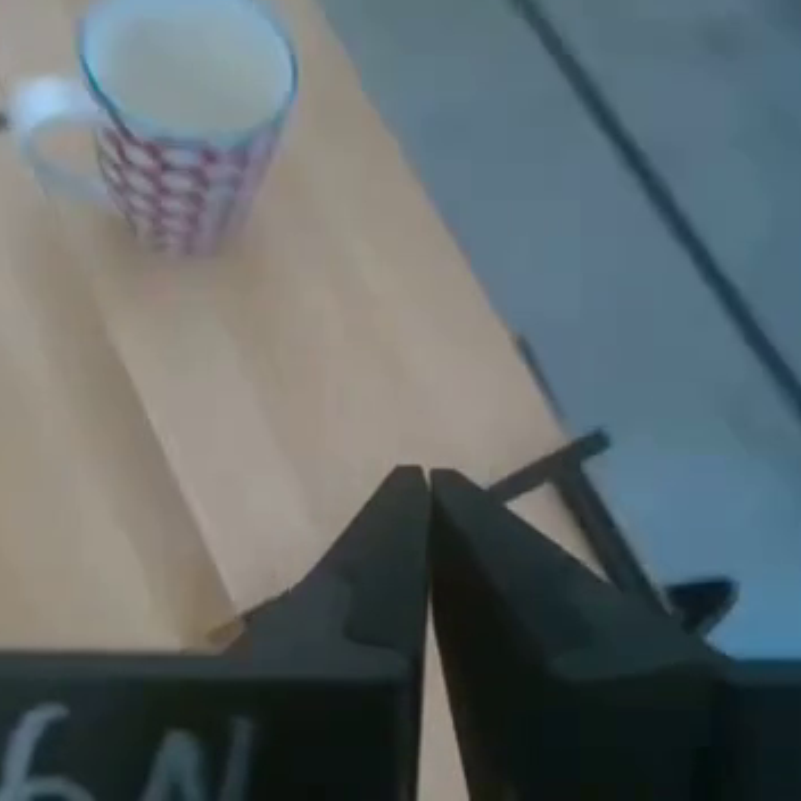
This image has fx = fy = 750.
Q: From the gripper, is the red-and-white patterned mug toward the left or right edge of the image?
A: left
Q: In the camera image, which side of the handle is the gripper on: left or right?
A: right
